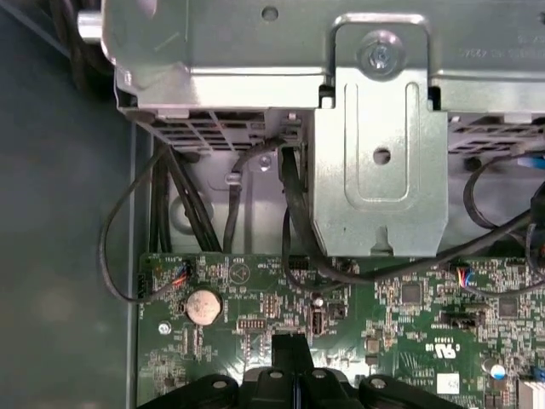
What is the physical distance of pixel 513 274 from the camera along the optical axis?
0.656 ft

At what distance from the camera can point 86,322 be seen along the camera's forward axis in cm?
15.0

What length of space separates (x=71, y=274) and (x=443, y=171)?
15.0 cm

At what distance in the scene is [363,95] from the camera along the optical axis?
0.12 meters

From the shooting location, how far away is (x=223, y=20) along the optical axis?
12.2cm

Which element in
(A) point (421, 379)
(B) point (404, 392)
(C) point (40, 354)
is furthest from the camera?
(A) point (421, 379)

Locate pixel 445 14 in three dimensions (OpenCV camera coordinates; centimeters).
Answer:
(6.4, -7.0, 12.1)

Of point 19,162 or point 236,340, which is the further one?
point 236,340

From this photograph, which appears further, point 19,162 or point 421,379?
point 421,379

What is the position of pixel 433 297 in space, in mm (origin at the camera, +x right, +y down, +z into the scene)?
(97, 53, 200)

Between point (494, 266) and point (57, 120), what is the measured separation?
237 mm

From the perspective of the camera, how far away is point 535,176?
21.5 centimetres

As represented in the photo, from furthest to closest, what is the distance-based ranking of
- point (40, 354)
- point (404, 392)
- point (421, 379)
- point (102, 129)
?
point (421, 379) → point (102, 129) → point (40, 354) → point (404, 392)

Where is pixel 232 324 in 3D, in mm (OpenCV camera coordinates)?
(-23, 69, 200)

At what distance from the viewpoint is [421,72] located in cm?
12.1

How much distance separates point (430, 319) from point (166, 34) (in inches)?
7.88

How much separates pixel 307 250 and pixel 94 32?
4.14 inches

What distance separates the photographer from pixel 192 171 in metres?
0.22

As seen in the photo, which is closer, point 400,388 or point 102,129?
point 400,388

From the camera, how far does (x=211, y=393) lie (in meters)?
0.09

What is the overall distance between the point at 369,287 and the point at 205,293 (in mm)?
96

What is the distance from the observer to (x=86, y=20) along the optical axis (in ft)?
0.34
